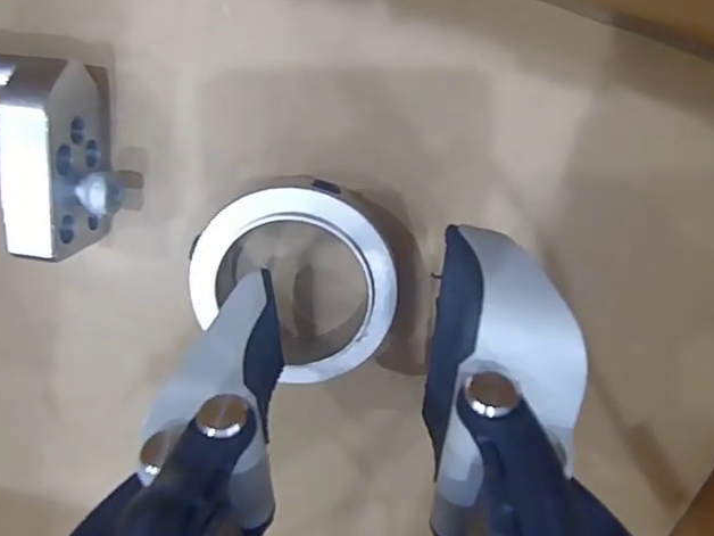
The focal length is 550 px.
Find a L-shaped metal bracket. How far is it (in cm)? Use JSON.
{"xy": [46, 154], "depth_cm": 10.7}
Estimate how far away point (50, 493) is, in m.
0.17
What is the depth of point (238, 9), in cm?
12.1
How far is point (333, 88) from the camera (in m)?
0.13
